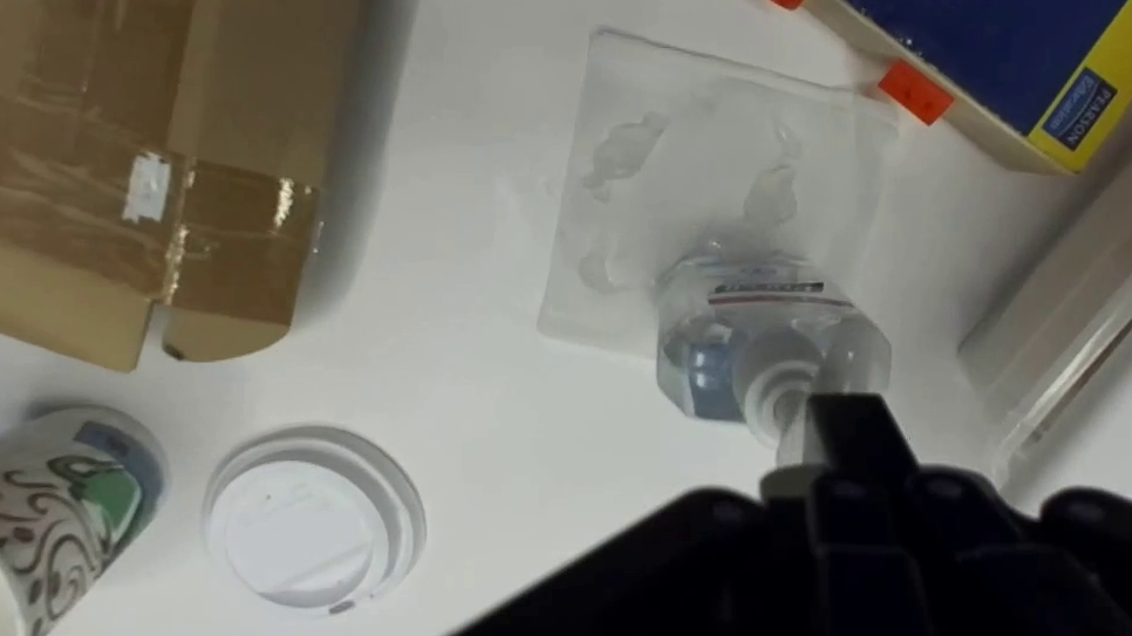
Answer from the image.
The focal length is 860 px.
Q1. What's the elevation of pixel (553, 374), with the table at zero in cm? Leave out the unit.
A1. 0.0

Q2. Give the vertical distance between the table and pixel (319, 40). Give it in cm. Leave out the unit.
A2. 4.3

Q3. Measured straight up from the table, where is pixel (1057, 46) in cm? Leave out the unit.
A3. 3.9

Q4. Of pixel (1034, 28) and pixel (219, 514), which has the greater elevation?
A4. pixel (1034, 28)

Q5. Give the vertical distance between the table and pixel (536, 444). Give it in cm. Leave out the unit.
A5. 0.0

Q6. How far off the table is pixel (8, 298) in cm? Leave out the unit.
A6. 4.7

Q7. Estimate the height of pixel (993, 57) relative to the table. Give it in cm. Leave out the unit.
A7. 3.9

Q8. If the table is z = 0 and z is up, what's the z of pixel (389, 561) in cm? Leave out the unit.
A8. 1.6

